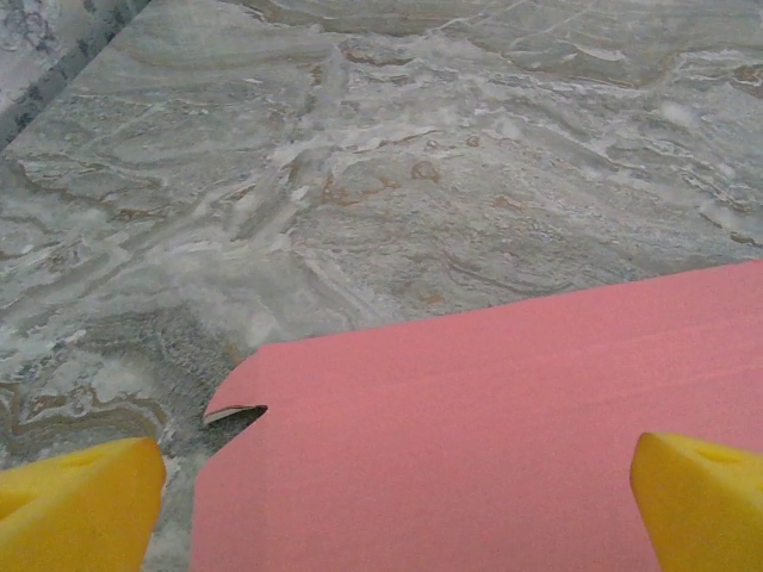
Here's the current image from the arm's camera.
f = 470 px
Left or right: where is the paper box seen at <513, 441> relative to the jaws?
Right.
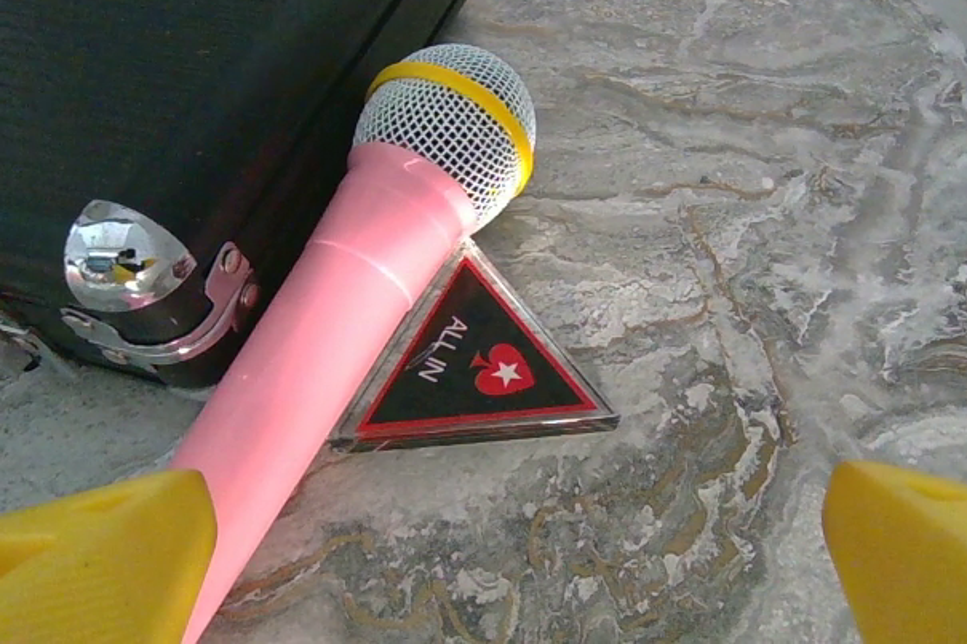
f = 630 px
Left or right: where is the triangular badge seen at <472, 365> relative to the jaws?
Left.
